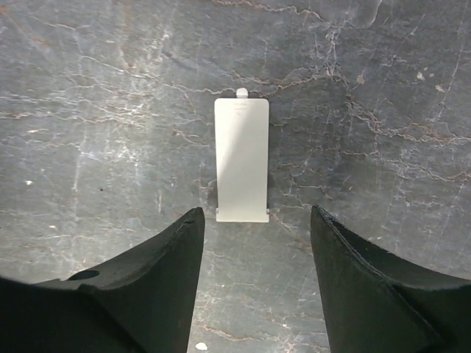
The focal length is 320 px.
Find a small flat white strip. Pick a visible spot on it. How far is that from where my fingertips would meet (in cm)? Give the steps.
Where the fingertips would meet: at (256, 214), depth ~ 14.9 cm
Small flat white strip: at (242, 158), depth ~ 15.1 cm
Forward = object depth - fingertip depth = 15.1 - 14.9 = 0.2 cm
Right of the fingertips ~ -0.7 cm
Down from the fingertips ~ -2.6 cm
Distance = sqrt(forward**2 + right**2 + down**2) = sqrt(0.2**2 + (-0.7)**2 + (-2.6)**2) = 2.7 cm
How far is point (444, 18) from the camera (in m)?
0.13
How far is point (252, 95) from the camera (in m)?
0.14
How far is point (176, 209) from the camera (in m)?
0.16
